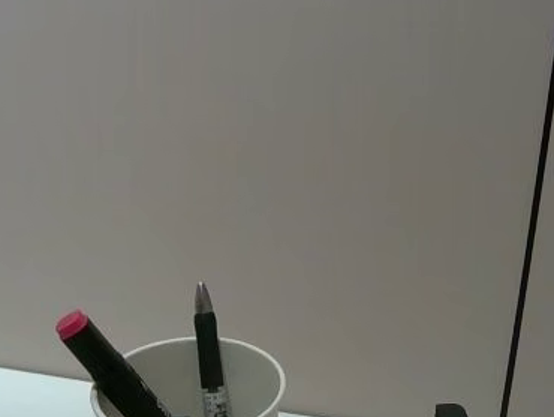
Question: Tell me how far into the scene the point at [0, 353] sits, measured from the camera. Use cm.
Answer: approximately 50.9 centimetres

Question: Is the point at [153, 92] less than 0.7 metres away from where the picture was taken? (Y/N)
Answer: Y

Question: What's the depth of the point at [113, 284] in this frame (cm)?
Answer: approximately 45.4 centimetres

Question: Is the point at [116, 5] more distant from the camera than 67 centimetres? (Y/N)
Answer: N

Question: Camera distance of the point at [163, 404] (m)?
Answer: approximately 0.289 metres

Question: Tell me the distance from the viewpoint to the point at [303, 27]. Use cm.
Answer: approximately 35.8 centimetres

